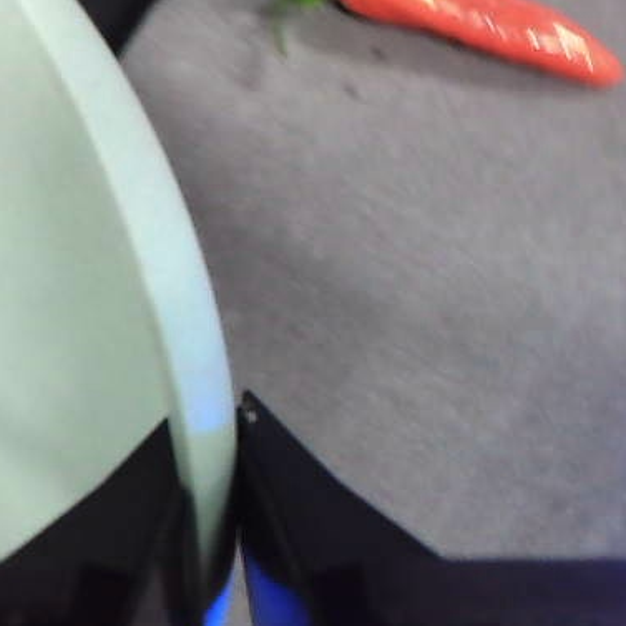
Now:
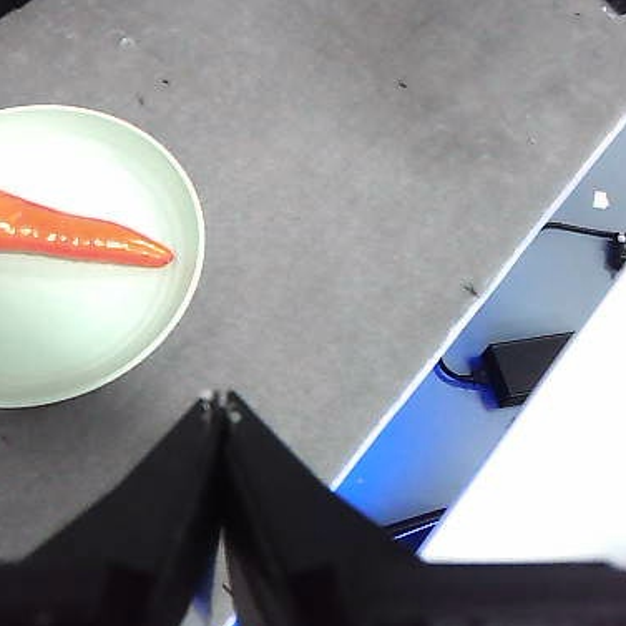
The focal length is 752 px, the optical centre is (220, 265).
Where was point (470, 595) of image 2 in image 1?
on the gripper
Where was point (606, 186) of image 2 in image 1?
out of view
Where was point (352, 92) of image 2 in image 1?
out of view
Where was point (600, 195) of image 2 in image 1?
out of view
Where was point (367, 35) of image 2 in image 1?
out of view
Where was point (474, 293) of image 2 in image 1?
out of view
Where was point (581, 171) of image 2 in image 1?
out of view
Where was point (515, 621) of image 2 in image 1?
on the gripper
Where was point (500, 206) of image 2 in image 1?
out of view
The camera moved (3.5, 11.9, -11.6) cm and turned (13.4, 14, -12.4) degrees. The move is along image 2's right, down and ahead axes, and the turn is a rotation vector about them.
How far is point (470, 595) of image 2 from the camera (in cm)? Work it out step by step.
Same point in image 1: it moves with the camera, so can't triangulate
Depth by eye: about 5.4 cm
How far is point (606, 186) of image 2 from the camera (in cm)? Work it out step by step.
Same point in image 1: out of view, so can't triangulate
Depth by eye: about 136.5 cm
